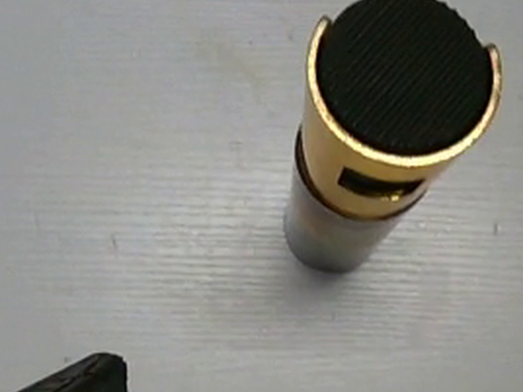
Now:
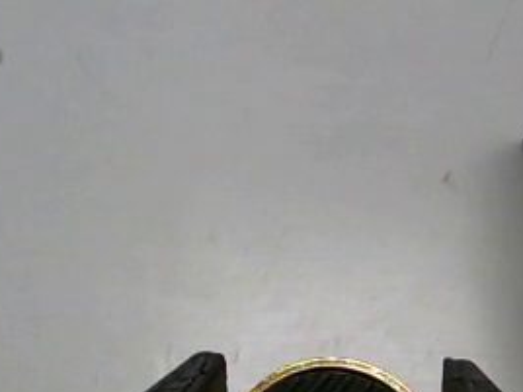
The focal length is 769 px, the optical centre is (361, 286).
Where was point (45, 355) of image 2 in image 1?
[80, 25]
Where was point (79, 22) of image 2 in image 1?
out of view
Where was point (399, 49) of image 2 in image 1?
out of view
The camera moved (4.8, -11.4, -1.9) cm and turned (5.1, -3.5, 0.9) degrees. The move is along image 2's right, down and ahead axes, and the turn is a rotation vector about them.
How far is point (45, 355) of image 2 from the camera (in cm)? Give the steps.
In image 1: (80, 25)
Lens distortion: small
With the camera's turn undone = (80, 25) rotated by (-5.1, 3.5, -0.9) degrees = (135, 107)
Parallax in y = 107 - 355 = -248 px
Pixels from centre = 107 - 286 = -179 px
Depth = (focal length * move down - pixels from centre * move ahead) / parallax = (769 * (-11.4) - (-179) * (-1.9)) / (-248) = (-8766.6 - 340.1) / (-248) = -9106.7 / (-248) = 36.7 cm
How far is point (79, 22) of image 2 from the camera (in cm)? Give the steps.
In image 1: out of view, so can't triangulate
Depth by eye: about 40.2 cm
